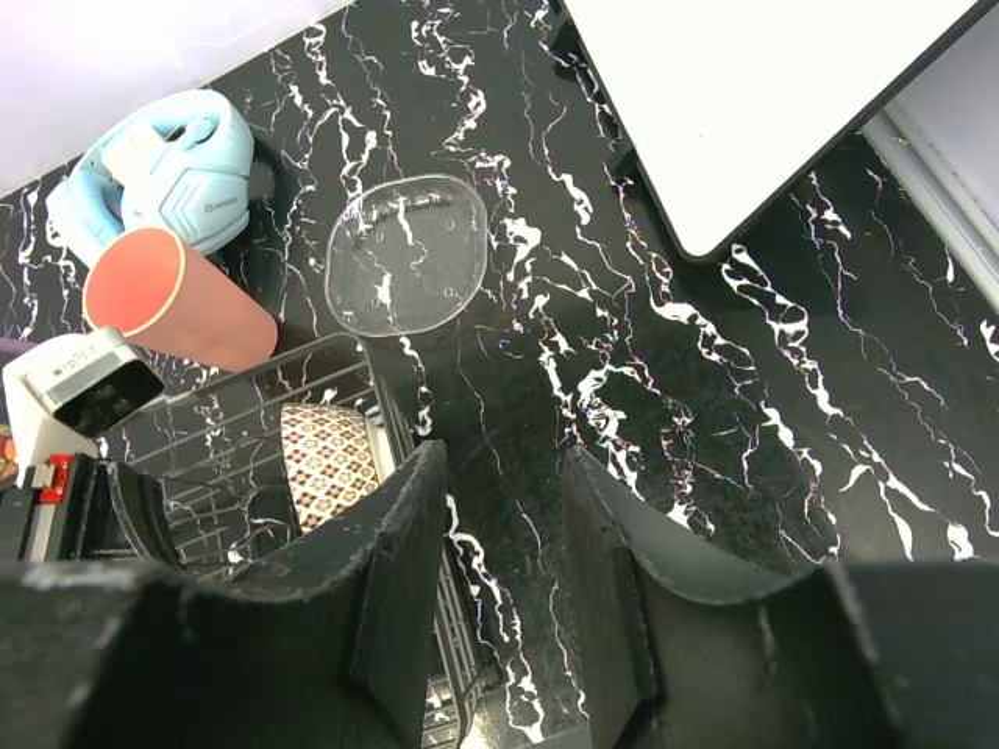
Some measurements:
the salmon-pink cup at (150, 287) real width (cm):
7
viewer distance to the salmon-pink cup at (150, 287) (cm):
46
